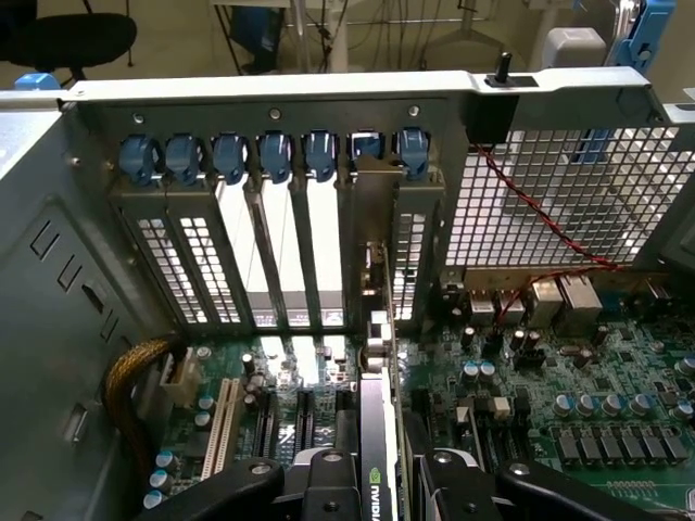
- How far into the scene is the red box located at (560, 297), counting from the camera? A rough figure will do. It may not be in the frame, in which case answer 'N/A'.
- N/A
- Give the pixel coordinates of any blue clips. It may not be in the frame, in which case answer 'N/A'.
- (274, 152)
